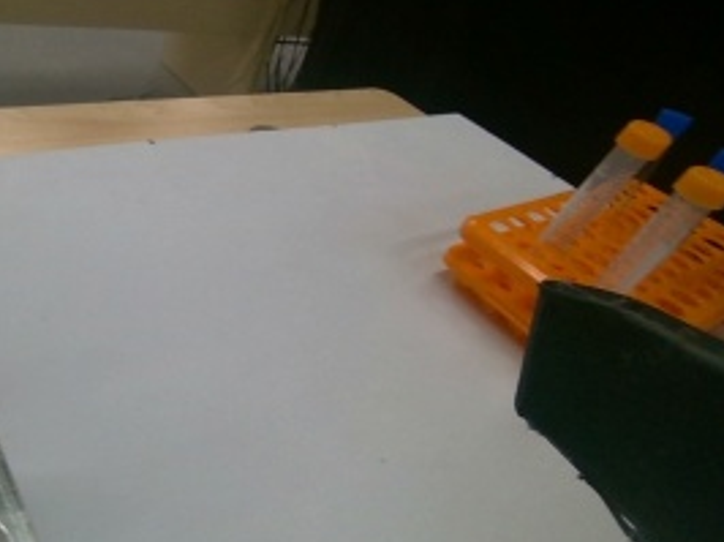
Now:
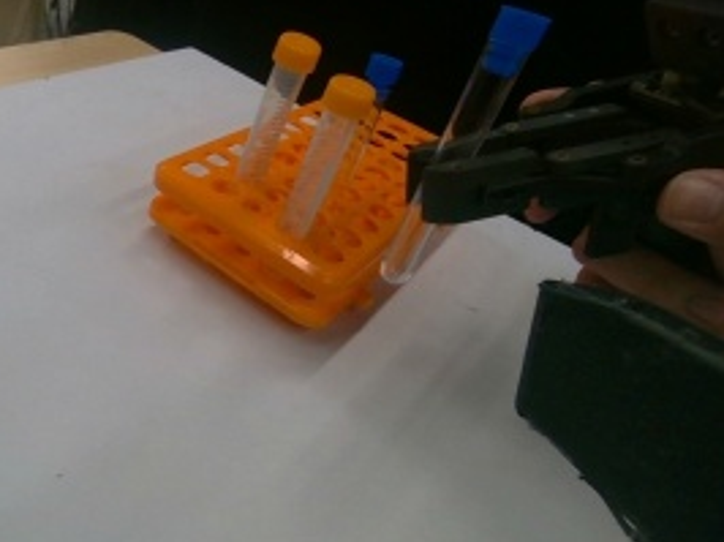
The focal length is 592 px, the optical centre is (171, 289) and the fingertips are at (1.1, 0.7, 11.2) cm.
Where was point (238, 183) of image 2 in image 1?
[541, 247]
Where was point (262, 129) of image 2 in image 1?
[581, 202]
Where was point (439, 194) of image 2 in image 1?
out of view
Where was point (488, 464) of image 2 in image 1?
out of view
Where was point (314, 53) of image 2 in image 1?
[663, 142]
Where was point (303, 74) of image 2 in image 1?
[644, 160]
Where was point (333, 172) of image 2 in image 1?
[659, 257]
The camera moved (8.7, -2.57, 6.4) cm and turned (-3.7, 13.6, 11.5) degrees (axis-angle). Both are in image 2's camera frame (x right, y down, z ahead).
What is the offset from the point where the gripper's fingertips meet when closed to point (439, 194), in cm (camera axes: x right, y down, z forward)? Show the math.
Match in image 1: out of view, so can't triangulate
Depth ~ 21.8 cm
Right of the camera = (x - centre x) * depth / focal length = (439 - 171) * 21.8 / 592 = 9.9 cm
Down from the camera = (y - centre y) * depth / focal length = (194 - 289) * 21.8 / 592 = -3.5 cm
From the fingertips = (right, down, depth) - fingertips = (9.9, -3.5, 21.8) - (1.1, 0.7, 11.2) = (8.8, -4.2, 10.6) cm
Between the fingers? no
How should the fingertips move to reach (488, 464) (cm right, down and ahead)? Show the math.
Match in image 1: out of view, so can't triangulate
Depth ~ 28.2 cm
Right of the camera ~ 15.3 cm
Down from the camera ~ 8.4 cm
From the fingertips = (right, down, depth) - fingertips = (15.3, 8.4, 28.2) - (1.1, 0.7, 11.2) = (14.2, 7.7, 17.0) cm
Between the fingers? no
